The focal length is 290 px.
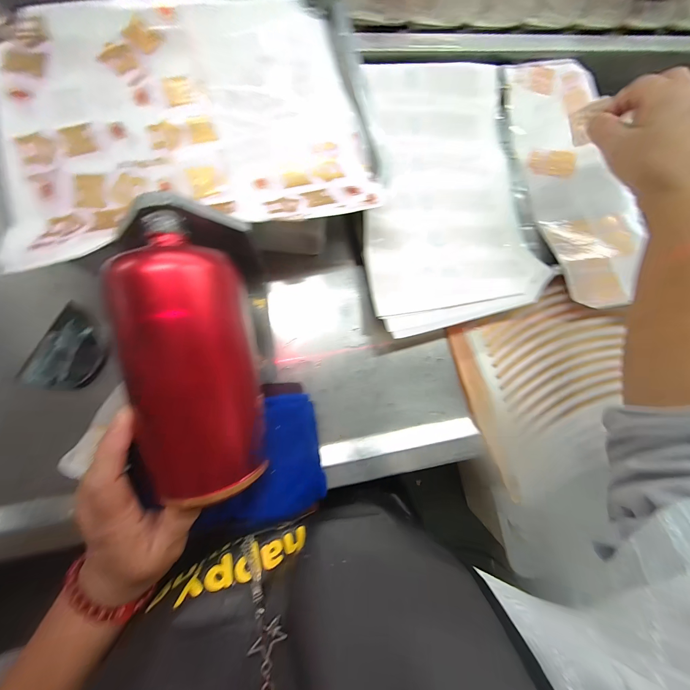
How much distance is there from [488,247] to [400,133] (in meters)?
0.172

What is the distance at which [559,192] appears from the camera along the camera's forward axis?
37.9 cm

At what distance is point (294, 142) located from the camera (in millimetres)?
299

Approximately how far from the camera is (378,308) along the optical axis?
299 millimetres

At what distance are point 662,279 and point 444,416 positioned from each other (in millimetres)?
216

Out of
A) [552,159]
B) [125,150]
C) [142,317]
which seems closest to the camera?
[142,317]

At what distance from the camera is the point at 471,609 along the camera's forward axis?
171 millimetres

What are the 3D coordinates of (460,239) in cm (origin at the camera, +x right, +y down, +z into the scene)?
(13.6, -12.4, 34.7)

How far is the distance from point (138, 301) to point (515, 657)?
277 millimetres

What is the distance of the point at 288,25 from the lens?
0.309 metres

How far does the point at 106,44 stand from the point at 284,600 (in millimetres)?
495

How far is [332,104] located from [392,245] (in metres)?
0.156

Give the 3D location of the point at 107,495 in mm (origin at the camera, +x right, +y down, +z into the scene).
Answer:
(-143, 90, 177)

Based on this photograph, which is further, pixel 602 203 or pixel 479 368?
pixel 602 203

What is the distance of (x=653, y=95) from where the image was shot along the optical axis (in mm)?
246

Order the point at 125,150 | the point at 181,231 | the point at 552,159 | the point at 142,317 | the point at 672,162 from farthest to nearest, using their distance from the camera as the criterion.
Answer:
the point at 552,159 → the point at 125,150 → the point at 672,162 → the point at 181,231 → the point at 142,317

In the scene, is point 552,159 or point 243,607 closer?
point 243,607

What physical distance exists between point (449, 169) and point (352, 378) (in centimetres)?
28.4

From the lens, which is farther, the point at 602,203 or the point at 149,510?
the point at 602,203

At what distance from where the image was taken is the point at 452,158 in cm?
36.5

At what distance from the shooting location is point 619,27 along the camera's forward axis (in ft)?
1.315

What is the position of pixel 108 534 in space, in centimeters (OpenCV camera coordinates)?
(-14.9, 11.9, 18.5)

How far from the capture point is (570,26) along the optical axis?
39.3 cm
